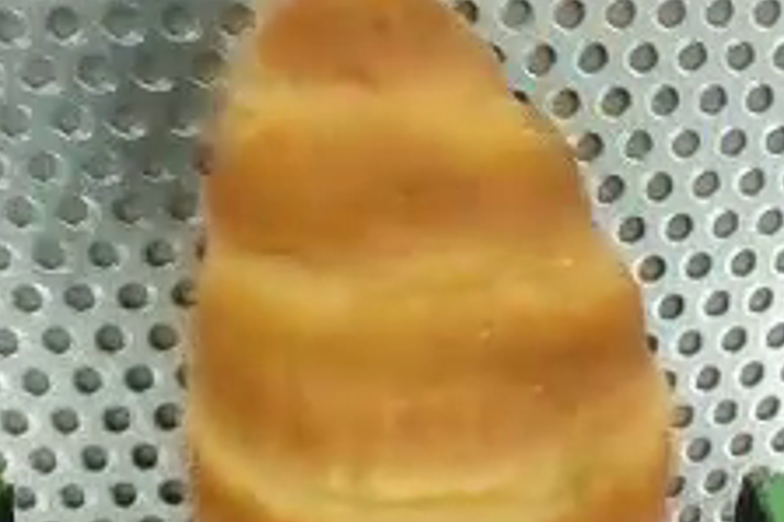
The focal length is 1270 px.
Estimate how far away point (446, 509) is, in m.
0.149
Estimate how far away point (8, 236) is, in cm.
18.2
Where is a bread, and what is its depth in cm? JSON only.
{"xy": [425, 383], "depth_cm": 14.9}
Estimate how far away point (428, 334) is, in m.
0.150
